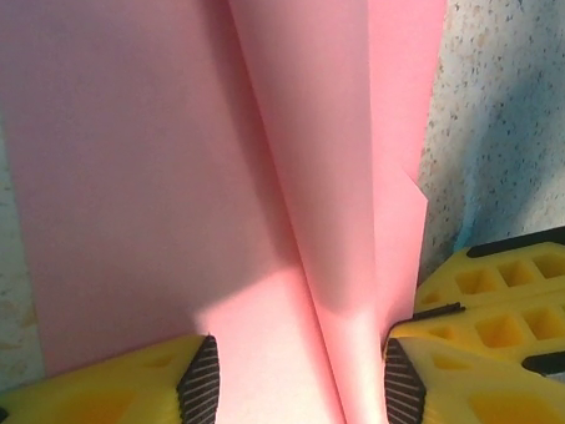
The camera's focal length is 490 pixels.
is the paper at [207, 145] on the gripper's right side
no
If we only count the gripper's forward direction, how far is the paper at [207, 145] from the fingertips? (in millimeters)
9 mm
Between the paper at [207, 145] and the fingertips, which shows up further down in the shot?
the fingertips
